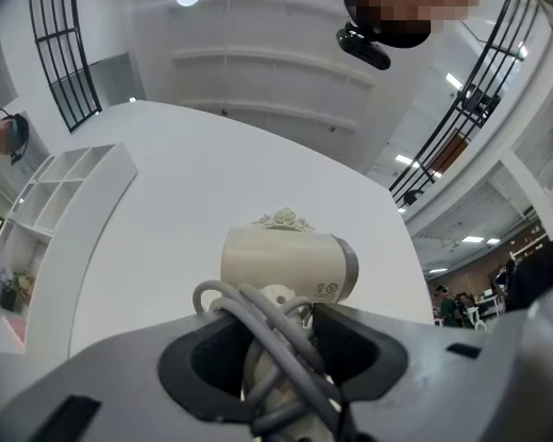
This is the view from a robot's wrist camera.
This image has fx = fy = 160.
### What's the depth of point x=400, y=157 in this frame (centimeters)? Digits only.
455.1

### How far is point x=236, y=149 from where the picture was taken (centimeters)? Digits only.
110.7

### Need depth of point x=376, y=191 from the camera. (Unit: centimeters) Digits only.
108.4

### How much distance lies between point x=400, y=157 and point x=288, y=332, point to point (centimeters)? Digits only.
661.8

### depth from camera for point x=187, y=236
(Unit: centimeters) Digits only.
66.7

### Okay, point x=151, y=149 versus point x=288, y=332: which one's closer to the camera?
point x=288, y=332

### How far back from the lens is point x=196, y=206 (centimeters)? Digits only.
76.5

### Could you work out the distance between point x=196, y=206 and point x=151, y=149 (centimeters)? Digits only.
81.6

